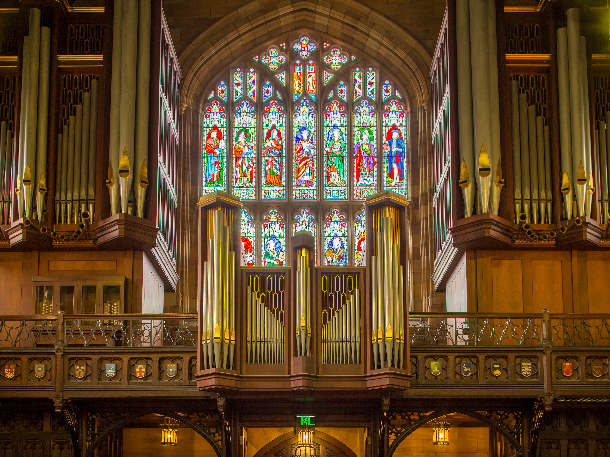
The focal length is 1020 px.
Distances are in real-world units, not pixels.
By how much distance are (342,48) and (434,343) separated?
38.0ft

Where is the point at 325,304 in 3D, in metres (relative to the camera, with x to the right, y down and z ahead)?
(0.34, 1.28, 17.08)

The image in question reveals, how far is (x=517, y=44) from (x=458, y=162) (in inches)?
120

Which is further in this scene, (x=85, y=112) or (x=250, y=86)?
(x=250, y=86)

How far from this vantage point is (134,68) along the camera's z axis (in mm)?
20554

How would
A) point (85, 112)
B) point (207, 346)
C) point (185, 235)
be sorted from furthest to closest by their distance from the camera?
point (185, 235), point (85, 112), point (207, 346)

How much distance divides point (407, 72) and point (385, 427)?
11.4 meters

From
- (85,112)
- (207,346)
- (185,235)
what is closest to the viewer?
(207,346)

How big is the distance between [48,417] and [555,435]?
9.07 m

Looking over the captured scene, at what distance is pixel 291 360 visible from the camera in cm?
1675

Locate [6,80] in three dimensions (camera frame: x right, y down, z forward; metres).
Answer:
(-6.23, -3.09, 21.17)

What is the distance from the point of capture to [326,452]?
19970 mm

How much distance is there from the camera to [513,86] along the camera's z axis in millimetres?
20713

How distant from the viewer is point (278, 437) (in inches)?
787

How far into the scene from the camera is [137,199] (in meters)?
19.6

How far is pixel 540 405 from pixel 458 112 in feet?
20.8

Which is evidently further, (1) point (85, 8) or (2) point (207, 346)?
(1) point (85, 8)

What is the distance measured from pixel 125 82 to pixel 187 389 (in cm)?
664

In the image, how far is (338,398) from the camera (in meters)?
17.0

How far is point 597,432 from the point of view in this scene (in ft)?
59.7

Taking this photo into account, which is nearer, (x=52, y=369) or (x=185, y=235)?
(x=52, y=369)

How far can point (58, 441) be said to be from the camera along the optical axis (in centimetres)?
1805

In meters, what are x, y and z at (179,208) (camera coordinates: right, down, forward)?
(-3.07, -0.48, 24.76)
